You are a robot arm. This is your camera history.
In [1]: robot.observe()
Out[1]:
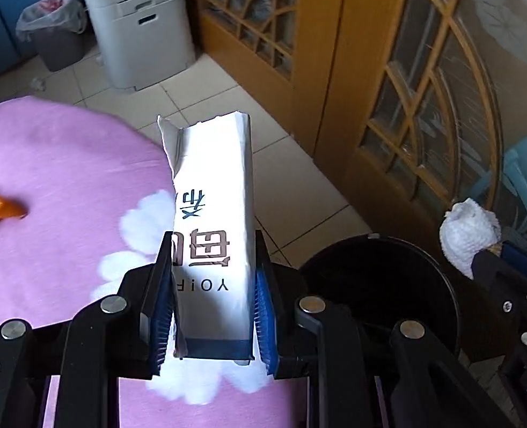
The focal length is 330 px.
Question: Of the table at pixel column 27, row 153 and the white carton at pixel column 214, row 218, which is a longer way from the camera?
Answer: the table

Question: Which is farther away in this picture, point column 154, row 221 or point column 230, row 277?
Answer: point column 154, row 221

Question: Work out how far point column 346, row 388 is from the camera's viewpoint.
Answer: approx. 0.059 metres

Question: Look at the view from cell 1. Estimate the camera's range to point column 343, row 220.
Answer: approx. 0.890 metres

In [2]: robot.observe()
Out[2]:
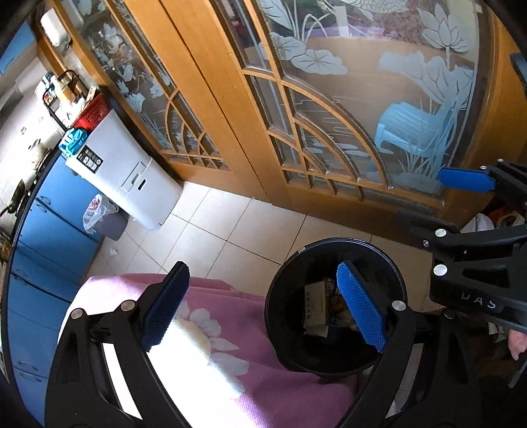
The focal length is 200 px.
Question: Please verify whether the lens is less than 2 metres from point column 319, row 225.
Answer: yes

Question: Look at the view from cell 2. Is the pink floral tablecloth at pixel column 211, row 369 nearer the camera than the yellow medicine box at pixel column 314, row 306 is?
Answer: yes

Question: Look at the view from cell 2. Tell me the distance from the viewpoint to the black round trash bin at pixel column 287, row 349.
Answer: approx. 0.268 metres

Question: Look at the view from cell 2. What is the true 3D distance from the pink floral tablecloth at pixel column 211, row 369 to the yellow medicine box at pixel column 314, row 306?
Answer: approx. 0.312 metres

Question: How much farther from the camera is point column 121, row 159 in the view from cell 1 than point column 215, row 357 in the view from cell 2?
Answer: 0.084 metres

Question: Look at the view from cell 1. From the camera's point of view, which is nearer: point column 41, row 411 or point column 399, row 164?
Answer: point column 41, row 411

